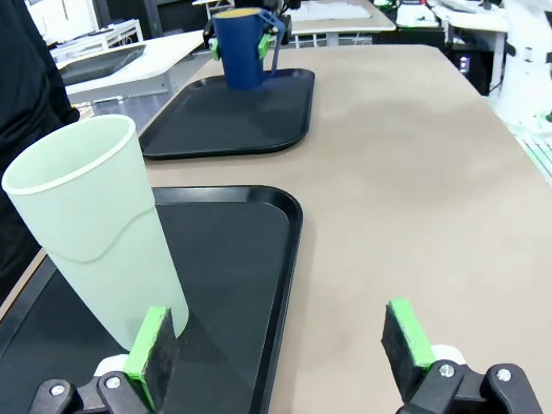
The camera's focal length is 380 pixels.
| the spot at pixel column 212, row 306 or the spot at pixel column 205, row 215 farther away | the spot at pixel column 205, row 215 |
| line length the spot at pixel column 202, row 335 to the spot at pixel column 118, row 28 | 402.5cm |
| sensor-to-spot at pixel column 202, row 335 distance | 27.3cm |
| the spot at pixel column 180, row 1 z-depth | 429.9cm |
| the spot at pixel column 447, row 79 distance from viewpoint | 66.5cm |
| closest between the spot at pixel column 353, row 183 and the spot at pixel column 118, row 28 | the spot at pixel column 353, row 183 |
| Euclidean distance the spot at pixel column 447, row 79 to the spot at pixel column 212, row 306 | 62.8cm |
